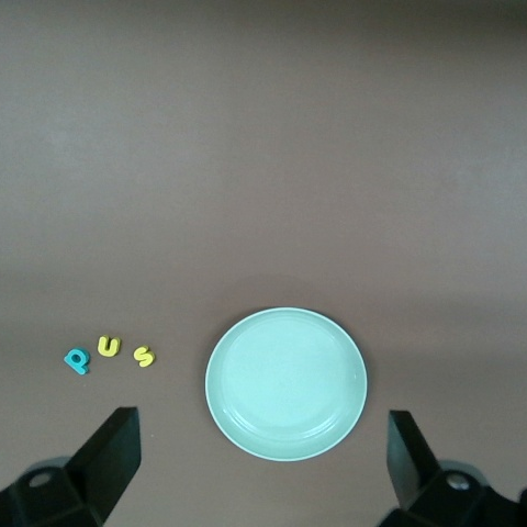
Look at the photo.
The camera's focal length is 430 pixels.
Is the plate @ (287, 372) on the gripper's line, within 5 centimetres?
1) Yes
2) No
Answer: 2
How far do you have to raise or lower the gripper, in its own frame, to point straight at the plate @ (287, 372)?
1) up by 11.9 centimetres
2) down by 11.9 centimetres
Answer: 2
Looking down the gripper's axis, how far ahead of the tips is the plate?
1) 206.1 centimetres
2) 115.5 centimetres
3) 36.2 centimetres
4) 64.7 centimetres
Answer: 3
